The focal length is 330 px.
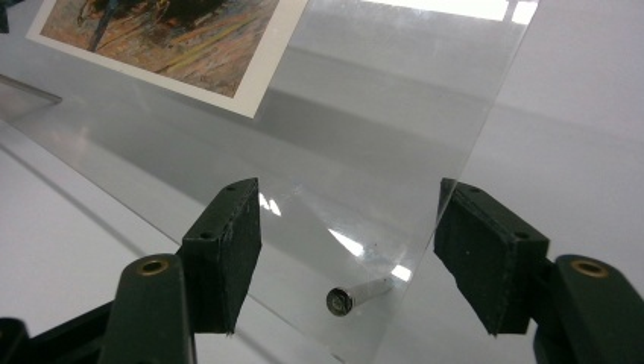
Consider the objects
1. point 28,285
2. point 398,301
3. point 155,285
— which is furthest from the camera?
point 28,285

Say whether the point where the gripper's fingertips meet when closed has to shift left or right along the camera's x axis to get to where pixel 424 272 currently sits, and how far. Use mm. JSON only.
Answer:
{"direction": "right", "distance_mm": 39}

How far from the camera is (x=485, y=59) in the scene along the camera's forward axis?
248 millimetres

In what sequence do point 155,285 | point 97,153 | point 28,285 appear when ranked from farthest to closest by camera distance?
1. point 97,153
2. point 28,285
3. point 155,285

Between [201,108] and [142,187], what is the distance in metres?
0.076

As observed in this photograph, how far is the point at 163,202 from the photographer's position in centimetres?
19.3

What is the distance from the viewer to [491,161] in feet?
0.623

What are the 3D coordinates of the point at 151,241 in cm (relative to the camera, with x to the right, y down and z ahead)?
(-9.2, 3.3, 17.8)

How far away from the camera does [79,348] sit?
0.061m

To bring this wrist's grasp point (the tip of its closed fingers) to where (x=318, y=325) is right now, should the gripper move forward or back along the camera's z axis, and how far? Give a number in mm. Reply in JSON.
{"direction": "forward", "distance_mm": 31}

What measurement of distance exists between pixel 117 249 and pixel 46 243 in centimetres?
4.5

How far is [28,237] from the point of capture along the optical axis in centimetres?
18.8

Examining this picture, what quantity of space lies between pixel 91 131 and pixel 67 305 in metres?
0.134

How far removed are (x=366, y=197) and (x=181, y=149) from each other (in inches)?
5.04

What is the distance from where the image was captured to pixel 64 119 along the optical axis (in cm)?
25.4

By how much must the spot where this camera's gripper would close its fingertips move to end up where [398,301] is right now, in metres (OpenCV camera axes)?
(0.026, 0.047, 0.035)

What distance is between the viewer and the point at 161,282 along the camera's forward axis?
6.2 cm

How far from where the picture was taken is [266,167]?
20.4cm

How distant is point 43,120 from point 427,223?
0.294 metres

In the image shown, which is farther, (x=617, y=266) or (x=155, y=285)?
(x=617, y=266)

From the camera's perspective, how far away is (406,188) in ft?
0.603

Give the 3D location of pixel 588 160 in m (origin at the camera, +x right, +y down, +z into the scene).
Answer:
(0.150, -0.012, 0.184)

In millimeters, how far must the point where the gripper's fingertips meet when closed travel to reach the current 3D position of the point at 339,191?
75

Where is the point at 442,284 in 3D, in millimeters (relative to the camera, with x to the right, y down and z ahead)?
(55, 47, 150)

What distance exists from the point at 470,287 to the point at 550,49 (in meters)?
0.249

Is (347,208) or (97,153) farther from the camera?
(97,153)

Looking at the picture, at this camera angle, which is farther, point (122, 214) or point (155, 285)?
point (122, 214)
